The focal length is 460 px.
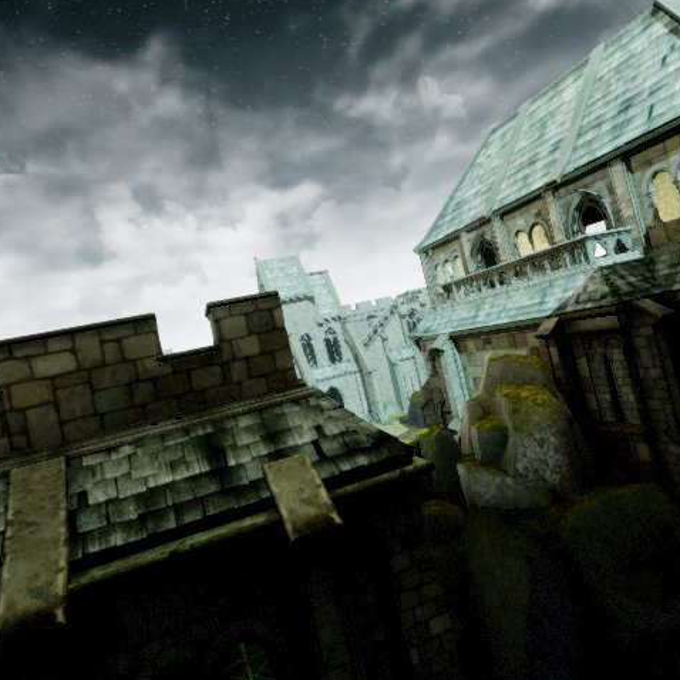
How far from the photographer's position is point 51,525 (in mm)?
6316

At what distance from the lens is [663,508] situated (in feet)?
48.5

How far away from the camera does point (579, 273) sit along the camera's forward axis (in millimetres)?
17701

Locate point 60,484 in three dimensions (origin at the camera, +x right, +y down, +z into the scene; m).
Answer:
(-4.37, 2.25, 6.74)

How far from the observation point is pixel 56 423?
725 centimetres

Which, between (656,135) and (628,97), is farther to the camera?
(628,97)

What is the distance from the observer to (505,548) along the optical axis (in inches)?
593

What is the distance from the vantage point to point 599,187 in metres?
19.0

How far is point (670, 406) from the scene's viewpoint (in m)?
15.5

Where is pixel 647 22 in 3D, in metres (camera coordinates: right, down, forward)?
(12.45, -12.99, 19.67)

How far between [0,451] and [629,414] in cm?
1801

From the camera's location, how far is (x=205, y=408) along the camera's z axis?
8.14 meters

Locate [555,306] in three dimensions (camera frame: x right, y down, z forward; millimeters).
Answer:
(8015, -1263, 17995)

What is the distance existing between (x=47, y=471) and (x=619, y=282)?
57.9ft

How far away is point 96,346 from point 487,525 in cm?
1394

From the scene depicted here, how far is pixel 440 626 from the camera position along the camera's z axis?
8234 mm

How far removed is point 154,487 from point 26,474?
2.00 meters

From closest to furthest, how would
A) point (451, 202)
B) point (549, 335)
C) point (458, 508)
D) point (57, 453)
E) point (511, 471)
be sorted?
point (57, 453) → point (511, 471) → point (549, 335) → point (458, 508) → point (451, 202)

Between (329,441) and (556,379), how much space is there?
1289 cm

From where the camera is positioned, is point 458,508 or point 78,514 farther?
point 458,508

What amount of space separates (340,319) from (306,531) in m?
48.3

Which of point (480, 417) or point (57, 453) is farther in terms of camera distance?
point (480, 417)

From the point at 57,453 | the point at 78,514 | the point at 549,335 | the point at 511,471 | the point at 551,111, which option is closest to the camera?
the point at 78,514
